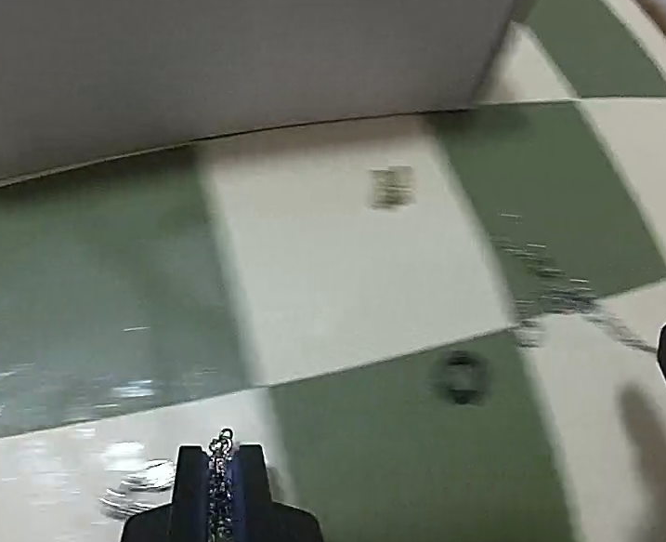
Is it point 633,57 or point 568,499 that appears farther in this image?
point 633,57

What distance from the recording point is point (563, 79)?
0.710ft

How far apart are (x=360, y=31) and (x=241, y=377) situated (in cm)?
10.0

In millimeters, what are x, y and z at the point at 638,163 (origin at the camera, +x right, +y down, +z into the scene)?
(125, -44, 203)

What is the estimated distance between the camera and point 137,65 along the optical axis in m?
0.14

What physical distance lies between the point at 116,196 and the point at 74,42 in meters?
0.05

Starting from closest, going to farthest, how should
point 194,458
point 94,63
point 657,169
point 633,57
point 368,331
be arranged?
point 194,458 → point 94,63 → point 368,331 → point 657,169 → point 633,57

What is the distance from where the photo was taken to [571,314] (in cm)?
16.6

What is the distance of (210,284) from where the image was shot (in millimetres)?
150

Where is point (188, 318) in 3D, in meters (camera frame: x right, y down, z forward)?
(-0.038, 0.012, 0.145)

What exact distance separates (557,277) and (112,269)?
0.438ft

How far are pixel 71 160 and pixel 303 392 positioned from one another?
0.10 m

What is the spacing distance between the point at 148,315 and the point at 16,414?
44 millimetres

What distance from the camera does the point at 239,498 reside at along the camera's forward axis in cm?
10.0

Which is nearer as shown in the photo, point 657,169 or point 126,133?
point 126,133

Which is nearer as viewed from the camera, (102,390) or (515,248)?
(102,390)

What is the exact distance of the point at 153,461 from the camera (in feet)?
0.42

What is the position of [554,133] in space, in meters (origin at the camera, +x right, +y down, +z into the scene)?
(0.085, -0.052, 0.200)

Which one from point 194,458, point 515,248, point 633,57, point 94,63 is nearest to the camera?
point 194,458

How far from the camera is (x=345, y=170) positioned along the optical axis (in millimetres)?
175

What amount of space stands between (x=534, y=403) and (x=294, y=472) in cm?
7.0

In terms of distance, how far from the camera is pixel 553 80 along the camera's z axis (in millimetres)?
214

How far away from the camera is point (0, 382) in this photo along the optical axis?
12.8 cm
